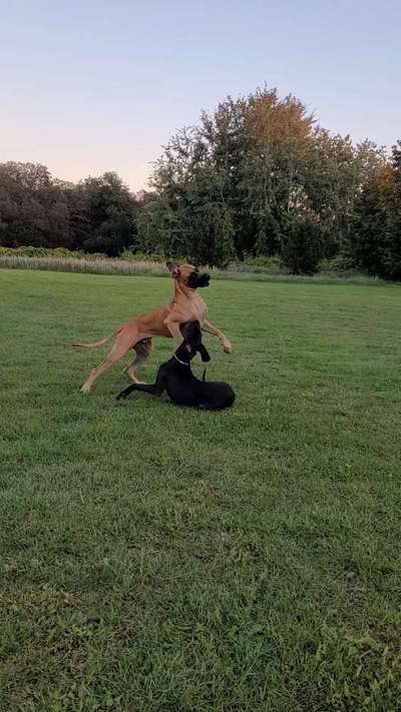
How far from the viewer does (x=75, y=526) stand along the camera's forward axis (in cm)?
241

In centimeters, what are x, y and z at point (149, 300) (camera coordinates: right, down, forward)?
(-143, -155, 1405)

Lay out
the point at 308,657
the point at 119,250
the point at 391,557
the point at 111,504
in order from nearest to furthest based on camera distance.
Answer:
the point at 308,657, the point at 391,557, the point at 111,504, the point at 119,250

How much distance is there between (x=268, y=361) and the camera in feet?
22.3

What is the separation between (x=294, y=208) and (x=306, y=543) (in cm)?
3961

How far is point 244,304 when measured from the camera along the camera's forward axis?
14078mm

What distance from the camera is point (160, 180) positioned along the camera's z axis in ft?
132

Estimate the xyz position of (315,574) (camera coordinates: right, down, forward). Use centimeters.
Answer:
(48, 91, 208)

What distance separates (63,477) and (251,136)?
1594 inches

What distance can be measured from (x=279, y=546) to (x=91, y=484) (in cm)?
116

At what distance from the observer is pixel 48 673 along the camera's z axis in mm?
1579

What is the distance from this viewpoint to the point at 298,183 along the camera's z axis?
3825cm

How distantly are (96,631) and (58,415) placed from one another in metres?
2.59

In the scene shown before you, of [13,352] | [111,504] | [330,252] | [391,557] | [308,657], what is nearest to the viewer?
[308,657]

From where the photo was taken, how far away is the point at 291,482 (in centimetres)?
297

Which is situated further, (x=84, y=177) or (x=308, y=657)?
(x=84, y=177)

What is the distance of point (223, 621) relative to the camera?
181 cm

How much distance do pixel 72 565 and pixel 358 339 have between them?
7.60 meters

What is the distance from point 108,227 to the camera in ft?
195

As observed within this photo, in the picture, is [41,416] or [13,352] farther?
[13,352]

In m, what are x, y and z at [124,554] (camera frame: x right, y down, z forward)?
(-0.33, 0.87, 2.20)

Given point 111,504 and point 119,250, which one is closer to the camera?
point 111,504

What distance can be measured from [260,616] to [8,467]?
1893 millimetres
